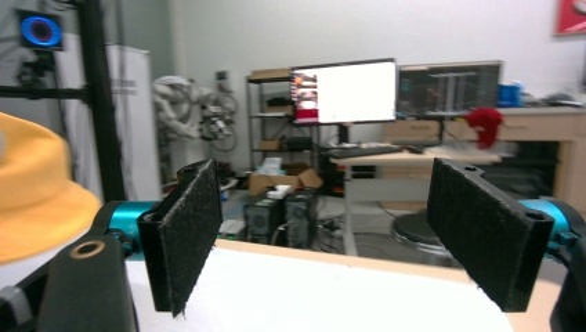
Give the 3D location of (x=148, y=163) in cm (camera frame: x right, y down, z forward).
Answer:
(-118.1, -1.4, 244.9)

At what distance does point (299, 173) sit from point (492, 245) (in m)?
2.90

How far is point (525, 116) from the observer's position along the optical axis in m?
2.22

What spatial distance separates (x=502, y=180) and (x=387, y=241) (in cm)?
113.6

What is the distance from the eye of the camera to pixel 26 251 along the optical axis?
0.752 feet

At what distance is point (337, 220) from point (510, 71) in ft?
6.74

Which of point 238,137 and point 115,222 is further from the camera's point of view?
point 238,137

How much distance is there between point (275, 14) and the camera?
3270 mm

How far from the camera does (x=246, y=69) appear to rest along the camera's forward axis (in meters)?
3.48

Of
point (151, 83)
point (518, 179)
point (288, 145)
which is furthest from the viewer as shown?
point (288, 145)

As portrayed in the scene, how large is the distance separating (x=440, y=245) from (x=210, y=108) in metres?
2.82

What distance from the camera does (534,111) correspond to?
218.1 cm

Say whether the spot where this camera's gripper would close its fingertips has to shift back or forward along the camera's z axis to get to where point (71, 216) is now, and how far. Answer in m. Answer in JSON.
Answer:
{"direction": "forward", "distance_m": 0.170}

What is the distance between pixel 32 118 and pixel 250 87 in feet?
6.88

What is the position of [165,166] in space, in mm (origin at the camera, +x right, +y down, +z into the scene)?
(-1302, 11, 3053)

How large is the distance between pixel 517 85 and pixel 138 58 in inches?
115.17

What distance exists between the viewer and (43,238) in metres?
0.24

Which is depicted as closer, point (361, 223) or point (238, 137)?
point (361, 223)

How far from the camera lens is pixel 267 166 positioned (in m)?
2.94

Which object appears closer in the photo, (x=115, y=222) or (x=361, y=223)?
(x=115, y=222)

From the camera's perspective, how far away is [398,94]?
186.9 centimetres

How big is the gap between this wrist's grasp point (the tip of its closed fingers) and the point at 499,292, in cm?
6.2

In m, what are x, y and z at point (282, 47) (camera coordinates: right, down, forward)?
(-0.115, -1.301, 3.311)

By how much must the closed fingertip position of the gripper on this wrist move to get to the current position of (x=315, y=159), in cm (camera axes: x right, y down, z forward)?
(23.1, -6.8, 306.5)

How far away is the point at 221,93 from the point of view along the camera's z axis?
356.6 cm

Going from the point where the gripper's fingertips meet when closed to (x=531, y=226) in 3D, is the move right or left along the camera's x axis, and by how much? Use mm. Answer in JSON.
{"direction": "right", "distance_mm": 42}

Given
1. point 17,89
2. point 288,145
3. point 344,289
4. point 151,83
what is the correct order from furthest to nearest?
point 288,145
point 151,83
point 17,89
point 344,289
